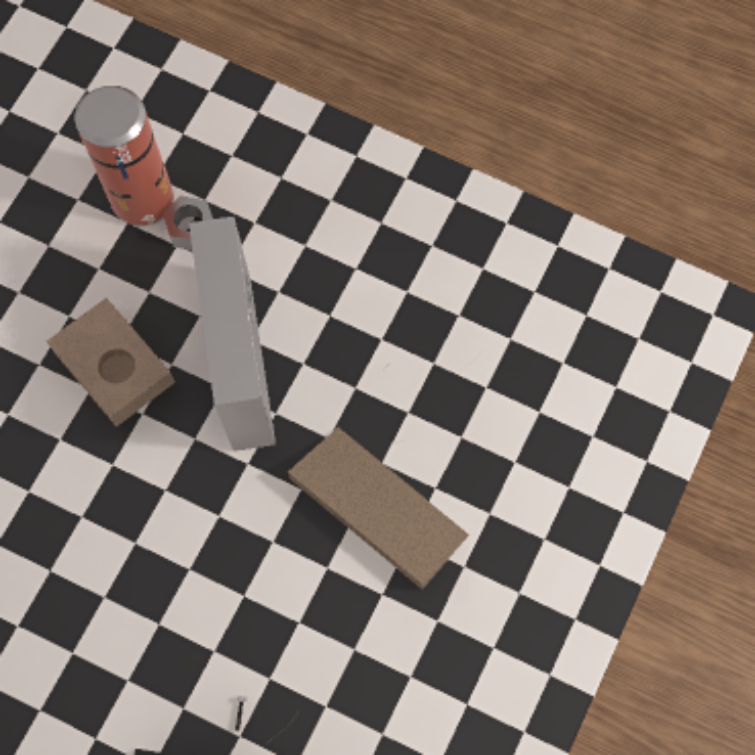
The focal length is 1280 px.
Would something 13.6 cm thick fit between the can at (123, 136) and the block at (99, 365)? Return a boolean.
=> false
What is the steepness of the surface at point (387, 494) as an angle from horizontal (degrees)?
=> 19
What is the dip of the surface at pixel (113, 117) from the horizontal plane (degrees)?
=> 0
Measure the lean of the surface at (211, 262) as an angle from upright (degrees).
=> 90
